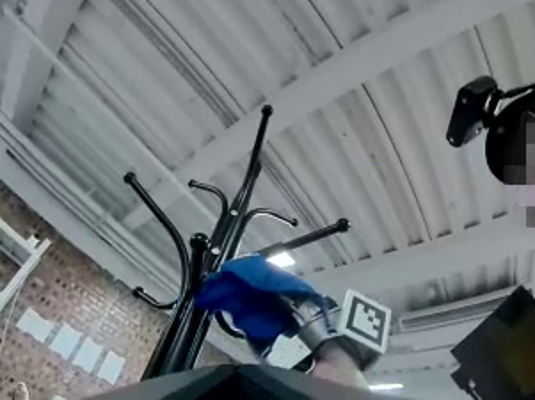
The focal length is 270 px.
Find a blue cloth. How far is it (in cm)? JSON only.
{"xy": [247, 287], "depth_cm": 33.9}
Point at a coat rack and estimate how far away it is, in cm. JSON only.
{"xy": [199, 255], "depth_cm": 29.4}
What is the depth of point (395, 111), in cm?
148.7
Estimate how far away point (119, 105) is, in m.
2.04
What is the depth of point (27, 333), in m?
2.09
